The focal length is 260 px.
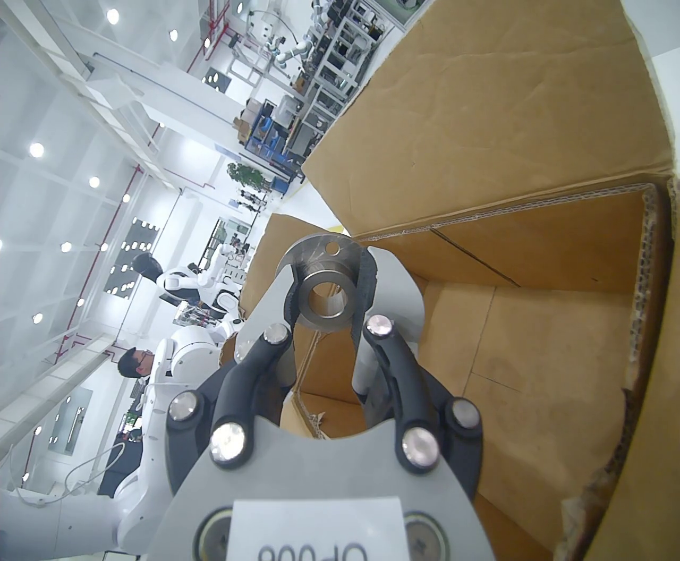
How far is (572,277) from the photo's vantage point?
20.6cm

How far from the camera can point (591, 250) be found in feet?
0.53

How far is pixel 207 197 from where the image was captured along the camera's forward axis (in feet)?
24.12

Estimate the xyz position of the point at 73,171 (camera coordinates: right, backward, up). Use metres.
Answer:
(-5.587, -5.394, 2.361)

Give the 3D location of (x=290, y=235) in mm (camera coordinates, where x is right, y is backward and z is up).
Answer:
(-50, -359, 56)

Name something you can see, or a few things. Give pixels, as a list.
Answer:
- round metal flange [323,298]

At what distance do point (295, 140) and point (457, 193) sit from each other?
230.65 inches

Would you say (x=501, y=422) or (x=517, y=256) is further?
(x=501, y=422)

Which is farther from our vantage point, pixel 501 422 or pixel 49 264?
pixel 49 264

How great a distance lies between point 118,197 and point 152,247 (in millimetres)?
1564

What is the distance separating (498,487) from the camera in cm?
22.4

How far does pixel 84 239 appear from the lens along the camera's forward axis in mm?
6288

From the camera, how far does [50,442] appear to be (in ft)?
17.74

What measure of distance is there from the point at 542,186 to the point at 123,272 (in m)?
9.04

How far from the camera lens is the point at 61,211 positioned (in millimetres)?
5420

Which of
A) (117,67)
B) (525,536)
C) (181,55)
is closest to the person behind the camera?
(525,536)

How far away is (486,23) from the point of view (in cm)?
10.4

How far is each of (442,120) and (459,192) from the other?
0.171 feet
